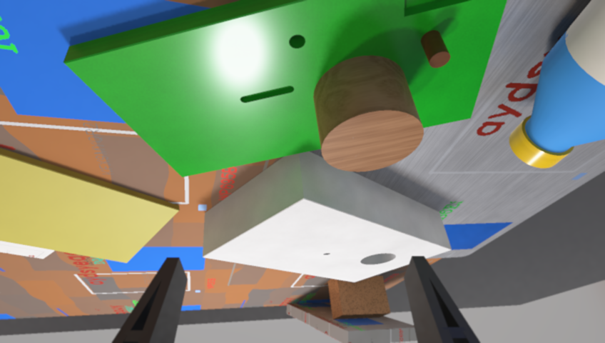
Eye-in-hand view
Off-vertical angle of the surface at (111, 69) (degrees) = 90
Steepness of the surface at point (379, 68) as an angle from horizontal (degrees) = 90
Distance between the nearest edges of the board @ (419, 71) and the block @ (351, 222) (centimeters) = 0.7
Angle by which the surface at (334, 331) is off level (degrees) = 90
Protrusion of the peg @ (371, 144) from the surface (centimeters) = 3.4
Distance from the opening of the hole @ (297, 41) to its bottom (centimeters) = 0.6
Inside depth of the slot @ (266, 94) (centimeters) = 0.3
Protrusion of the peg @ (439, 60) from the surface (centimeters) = 1.4
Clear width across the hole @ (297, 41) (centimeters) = 0.7
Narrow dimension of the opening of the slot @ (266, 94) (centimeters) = 0.5
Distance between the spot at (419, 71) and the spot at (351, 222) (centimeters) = 12.2
